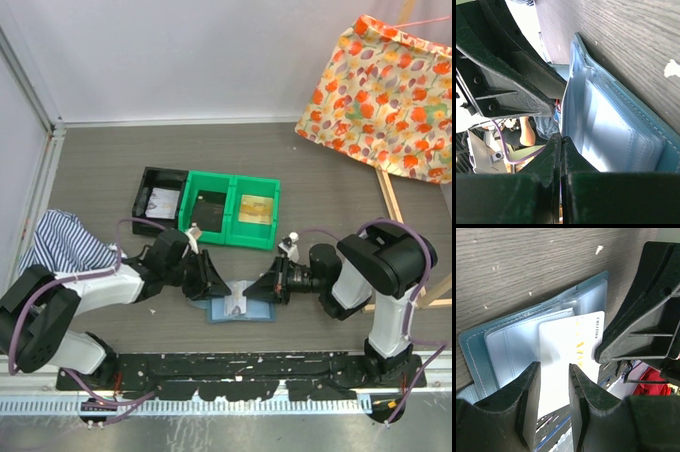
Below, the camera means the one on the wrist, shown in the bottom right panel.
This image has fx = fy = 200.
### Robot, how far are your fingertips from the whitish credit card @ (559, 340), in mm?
22

